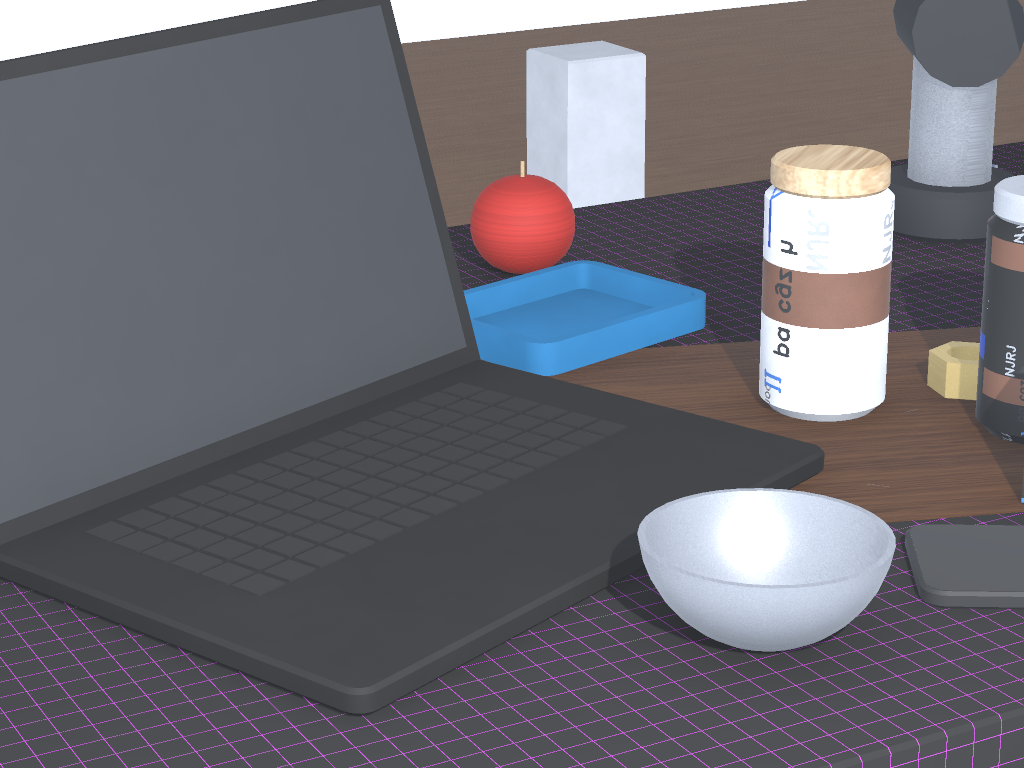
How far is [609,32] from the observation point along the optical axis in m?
6.248

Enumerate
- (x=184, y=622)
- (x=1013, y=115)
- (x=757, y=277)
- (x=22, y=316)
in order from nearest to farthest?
(x=184, y=622), (x=22, y=316), (x=757, y=277), (x=1013, y=115)

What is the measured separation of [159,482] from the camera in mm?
1082

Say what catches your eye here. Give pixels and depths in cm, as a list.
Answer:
- jar [826,282]: 116.1 cm
- bowl [765,555]: 98.7 cm

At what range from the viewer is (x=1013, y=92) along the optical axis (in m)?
5.445

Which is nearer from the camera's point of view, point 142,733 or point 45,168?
point 142,733

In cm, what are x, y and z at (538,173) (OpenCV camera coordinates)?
(4.1, -32.4, 347.7)

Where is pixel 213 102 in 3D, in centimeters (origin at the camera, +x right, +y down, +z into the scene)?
(-14.9, -14.1, 113.0)

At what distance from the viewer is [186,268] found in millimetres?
1107

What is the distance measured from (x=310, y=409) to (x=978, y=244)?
1.840 feet

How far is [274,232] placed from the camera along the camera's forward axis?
1.152 meters

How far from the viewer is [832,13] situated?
6.509 meters

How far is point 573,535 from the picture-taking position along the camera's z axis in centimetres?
101.8

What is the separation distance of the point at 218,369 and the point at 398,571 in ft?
0.614

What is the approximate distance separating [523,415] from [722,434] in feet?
0.341

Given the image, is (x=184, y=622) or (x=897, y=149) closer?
(x=184, y=622)

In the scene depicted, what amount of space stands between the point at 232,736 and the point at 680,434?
0.352 meters

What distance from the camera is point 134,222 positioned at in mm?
1085
